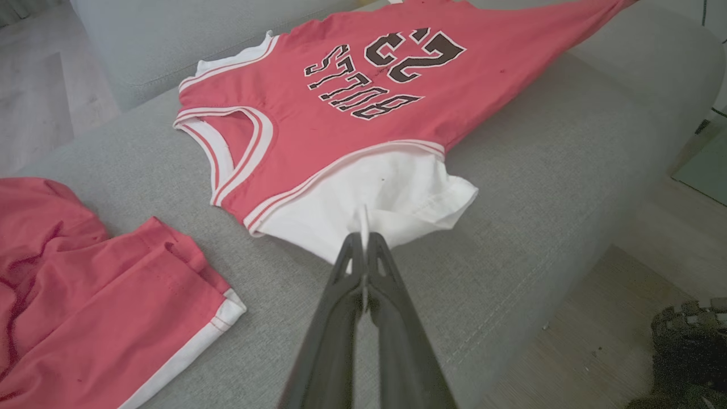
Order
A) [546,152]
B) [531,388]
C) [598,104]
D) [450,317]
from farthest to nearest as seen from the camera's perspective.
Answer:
[531,388], [598,104], [546,152], [450,317]

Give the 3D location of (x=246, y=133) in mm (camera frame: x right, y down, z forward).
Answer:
(-119, -85, 282)

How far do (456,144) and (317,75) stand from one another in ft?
0.596

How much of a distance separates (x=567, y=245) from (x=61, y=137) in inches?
61.13

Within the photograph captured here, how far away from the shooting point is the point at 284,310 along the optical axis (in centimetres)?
19.5

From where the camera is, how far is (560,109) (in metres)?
0.295

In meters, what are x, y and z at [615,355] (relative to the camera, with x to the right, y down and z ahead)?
(0.461, 0.255, 0.485)

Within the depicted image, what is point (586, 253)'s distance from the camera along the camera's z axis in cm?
25.6

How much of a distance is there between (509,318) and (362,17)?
416 millimetres

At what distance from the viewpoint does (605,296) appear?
1.787 feet

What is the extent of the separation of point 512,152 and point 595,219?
0.335ft

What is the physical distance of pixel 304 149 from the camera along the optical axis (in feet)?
0.821

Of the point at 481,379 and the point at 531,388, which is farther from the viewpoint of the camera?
the point at 531,388

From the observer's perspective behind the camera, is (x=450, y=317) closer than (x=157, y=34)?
Yes

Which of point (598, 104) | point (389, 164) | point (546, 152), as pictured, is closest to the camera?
point (389, 164)

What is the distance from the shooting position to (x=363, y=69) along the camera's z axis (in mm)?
318

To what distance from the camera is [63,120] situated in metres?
1.063

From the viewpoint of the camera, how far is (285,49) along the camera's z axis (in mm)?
364

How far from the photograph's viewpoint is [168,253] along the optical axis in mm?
184

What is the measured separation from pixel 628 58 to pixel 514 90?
0.828 feet

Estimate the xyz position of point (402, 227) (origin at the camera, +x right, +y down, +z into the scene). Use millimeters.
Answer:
(16, 4, 117)

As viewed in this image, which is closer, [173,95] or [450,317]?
[450,317]

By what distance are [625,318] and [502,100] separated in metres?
0.559
